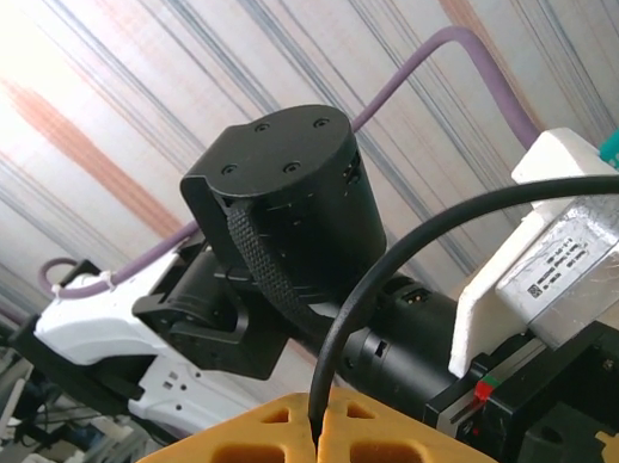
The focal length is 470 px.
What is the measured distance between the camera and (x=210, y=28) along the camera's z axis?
0.62 meters

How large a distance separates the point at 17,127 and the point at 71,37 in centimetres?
13.5

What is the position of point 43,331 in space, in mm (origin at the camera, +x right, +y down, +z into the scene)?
(-208, 78, 368)

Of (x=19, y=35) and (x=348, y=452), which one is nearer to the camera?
(x=348, y=452)

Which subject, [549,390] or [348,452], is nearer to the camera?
[348,452]

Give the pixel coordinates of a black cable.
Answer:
(418, 232)

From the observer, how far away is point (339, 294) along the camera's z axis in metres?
0.18

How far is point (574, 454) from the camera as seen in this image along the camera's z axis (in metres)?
0.12

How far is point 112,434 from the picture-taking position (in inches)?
45.72

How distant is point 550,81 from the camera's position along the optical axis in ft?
2.44

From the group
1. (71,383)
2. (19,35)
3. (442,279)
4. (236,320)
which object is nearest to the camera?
(236,320)

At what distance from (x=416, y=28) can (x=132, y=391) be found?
0.60 meters

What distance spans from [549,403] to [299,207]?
0.10 meters

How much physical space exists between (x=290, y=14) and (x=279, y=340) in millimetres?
533

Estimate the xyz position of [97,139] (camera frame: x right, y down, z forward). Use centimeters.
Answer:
(-28.4, -12.4, 63.6)

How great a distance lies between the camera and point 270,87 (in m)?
0.66

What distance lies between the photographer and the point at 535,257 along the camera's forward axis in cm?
12.6

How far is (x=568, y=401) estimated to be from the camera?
14.6 cm
